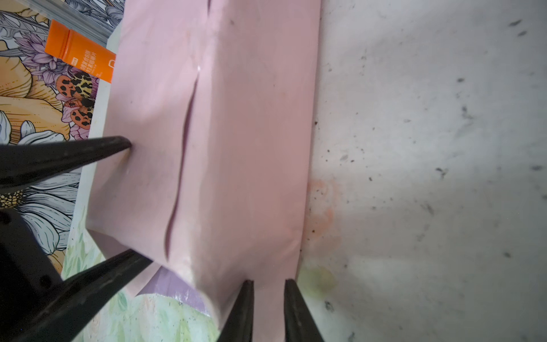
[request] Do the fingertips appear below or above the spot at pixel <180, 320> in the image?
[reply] The fingertips appear above the spot at pixel <180, 320> in the image.
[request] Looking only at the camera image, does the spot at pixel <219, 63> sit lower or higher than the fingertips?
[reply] The spot at pixel <219, 63> is higher in the camera image.
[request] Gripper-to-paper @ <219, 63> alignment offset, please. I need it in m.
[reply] Roughly 0.02 meters left and 0.09 meters up.
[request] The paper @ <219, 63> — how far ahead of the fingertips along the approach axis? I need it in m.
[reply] 0.02 meters from the fingertips.
